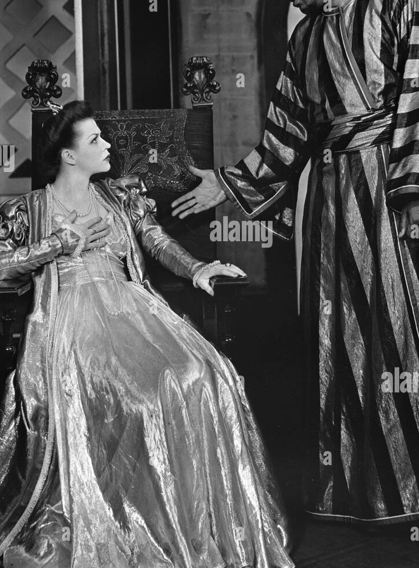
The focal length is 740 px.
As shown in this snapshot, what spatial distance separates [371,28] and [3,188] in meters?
1.51

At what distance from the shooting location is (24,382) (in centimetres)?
268

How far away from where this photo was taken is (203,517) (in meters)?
2.60

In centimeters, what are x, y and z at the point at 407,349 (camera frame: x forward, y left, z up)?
(274, -74, -24)

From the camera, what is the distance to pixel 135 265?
9.23 ft

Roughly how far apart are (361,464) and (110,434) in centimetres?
93

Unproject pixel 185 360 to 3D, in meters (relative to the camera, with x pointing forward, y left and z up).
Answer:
(2.65, 0.08, -0.27)

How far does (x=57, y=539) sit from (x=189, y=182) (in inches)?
53.8

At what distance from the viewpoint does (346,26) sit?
8.87ft

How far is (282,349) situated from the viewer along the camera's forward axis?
9.31 feet

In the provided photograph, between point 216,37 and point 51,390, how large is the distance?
146cm

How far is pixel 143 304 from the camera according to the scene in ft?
9.11

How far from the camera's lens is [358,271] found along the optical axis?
277cm

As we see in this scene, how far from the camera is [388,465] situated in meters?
2.74

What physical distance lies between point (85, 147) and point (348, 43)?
105 cm

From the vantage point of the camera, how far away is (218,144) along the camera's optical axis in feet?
9.35

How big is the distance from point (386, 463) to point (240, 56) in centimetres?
163

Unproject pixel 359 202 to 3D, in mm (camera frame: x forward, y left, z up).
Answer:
(2753, -563, 305)
